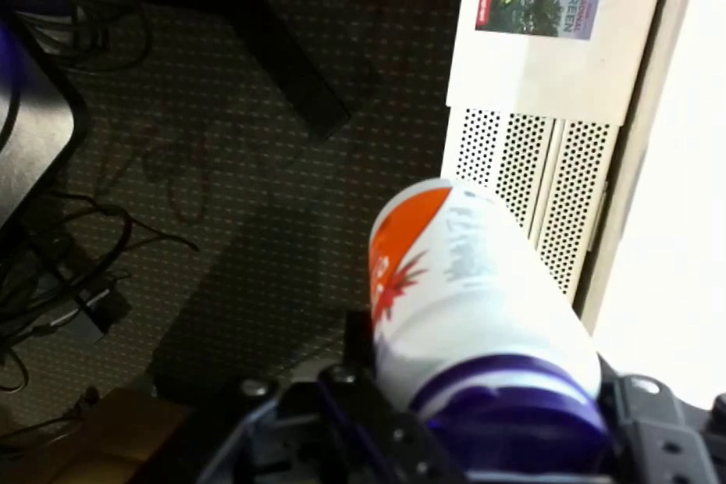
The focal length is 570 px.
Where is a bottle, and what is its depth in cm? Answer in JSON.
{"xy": [489, 365], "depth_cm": 11.8}
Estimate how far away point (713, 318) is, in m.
0.413
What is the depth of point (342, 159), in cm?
112.5
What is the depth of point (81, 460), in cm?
119.4
